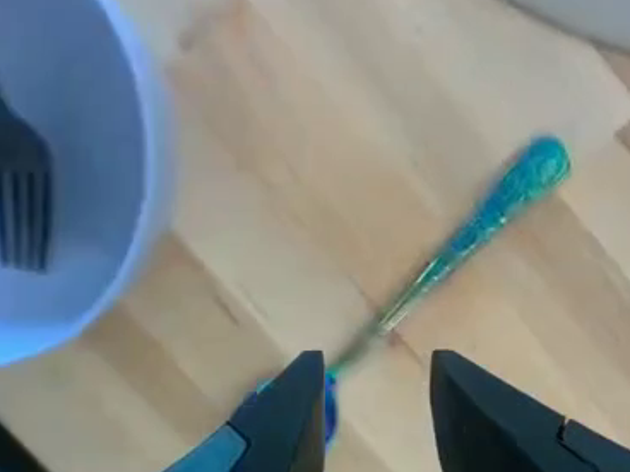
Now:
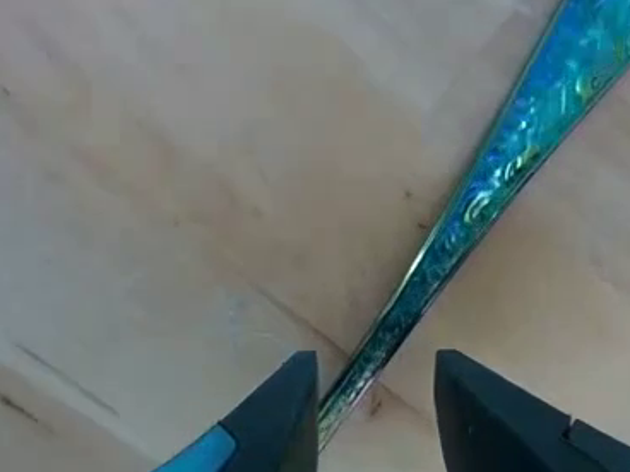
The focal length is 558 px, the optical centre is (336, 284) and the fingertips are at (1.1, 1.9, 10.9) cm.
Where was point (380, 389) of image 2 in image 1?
[396, 335]
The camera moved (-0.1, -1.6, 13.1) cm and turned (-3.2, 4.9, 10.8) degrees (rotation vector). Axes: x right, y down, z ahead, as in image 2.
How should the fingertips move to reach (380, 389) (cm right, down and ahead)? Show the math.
Same point in image 1: (396, 335)
Lens distortion: small
With the camera's turn undone = (396, 335) rotated by (3.2, -4.9, -10.8) degrees = (354, 296)
Shift in y = 296 - 389 = -93 px
Pixels from centre = 296 - 284 = 12 px
Depth = (focal length × move down - pixels from centre × move ahead) / shift = (558 × (-1.6) - 12 × 13.1) / (-93) = (-892.8 - 157.2) / (-93) = -1050 / (-93) = 11.3 cm
Right of the camera = (x - centre x) × depth / focal length = (380 - 336) × 11.3 / 558 = 0.9 cm
Down from the camera = (y - centre y) × depth / focal length = (389 - 284) × 11.3 / 558 = 2.1 cm
From the fingertips = (right, down, depth) - fingertips = (0.9, 2.1, 11.3) - (1.1, 1.9, 10.9) = (-0.2, 0.2, 0.4) cm
Would the fingertips close on that exact spot? yes
